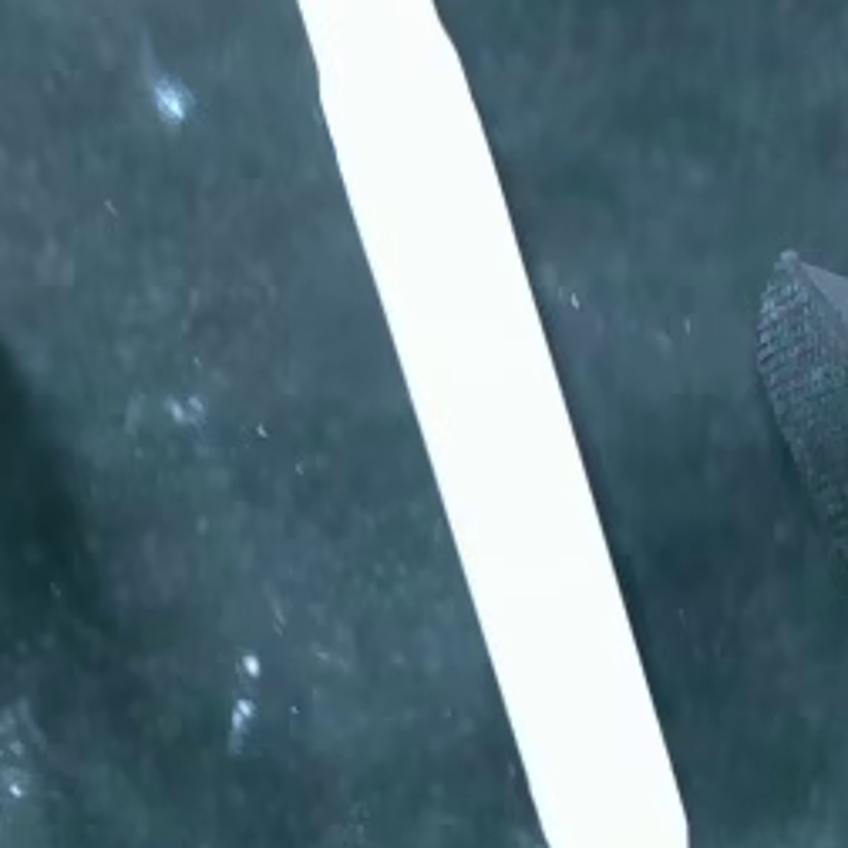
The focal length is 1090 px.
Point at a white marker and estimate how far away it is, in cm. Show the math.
Position in the image: (466, 388)
Endpoints: (407, 394), (548, 350)
Span in the image = √((548 - 407)² + (394 - 350)²) = 148 px
Physical span ≈ 1.7 cm
Distance from the camera = focal length × physical span / span in the image = 1090 × 1.7 / 148 = 12.5 cm
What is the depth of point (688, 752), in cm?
13.4
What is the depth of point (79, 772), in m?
0.130
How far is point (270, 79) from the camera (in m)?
0.131
